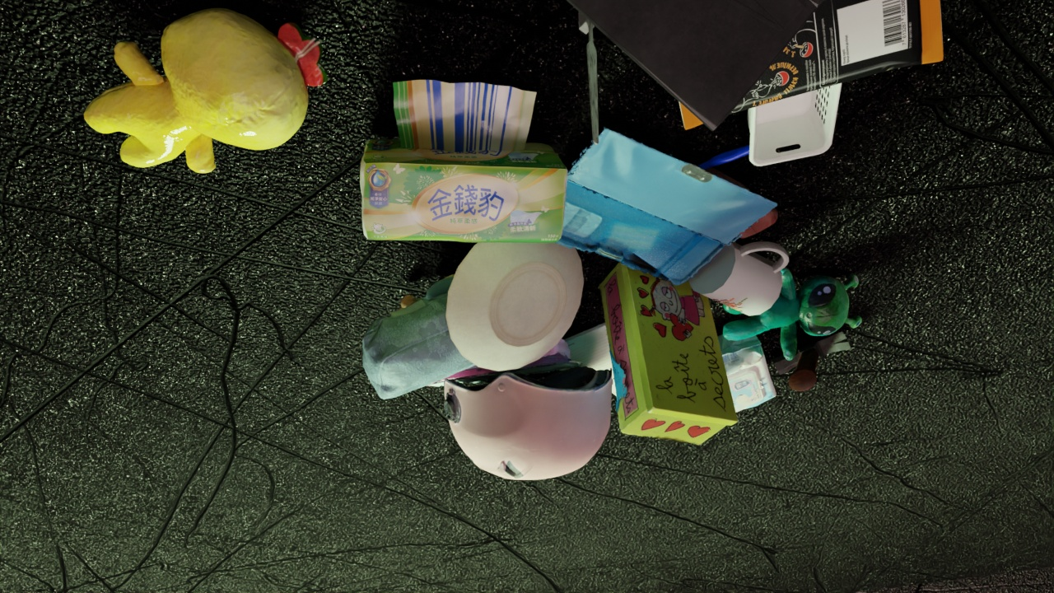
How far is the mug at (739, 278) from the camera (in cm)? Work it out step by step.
Opposite edges: (689, 281), (782, 281)
Actual size: about 11.5 cm
Size in pixels = 782 - 689 = 93 px
Focal length: about 760 px
Distance from the camera = focal length * actual size / size in pixels = 760 * 11.5 / 93 = 94.0 cm
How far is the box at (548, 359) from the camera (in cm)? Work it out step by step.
Opposite edges: (429, 385), (570, 356)
Actual size: about 20.6 cm
Size in pixels = sqrt((570 - 429)^2 + (385 - 356)^2) = 144 px
Distance from the camera = focal length * actual size / size in pixels = 760 * 20.6 / 144 = 108.7 cm
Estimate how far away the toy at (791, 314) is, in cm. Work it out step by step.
Opposite edges: (727, 339), (855, 276)
Actual size: about 19.1 cm
Size in pixels = sqrt((855 - 727)^2 + (339 - 276)^2) = 143 px
Distance from the camera = focal length * actual size / size in pixels = 760 * 19.1 / 143 = 101.5 cm
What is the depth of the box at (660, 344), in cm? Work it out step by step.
Opposite edges: (654, 276), (677, 441)
Actual size: about 20.3 cm
Size in pixels = sqrt((677 - 654)^2 + (441 - 276)^2) = 167 px
Distance from the camera = focal length * actual size / size in pixels = 760 * 20.3 / 167 = 92.4 cm
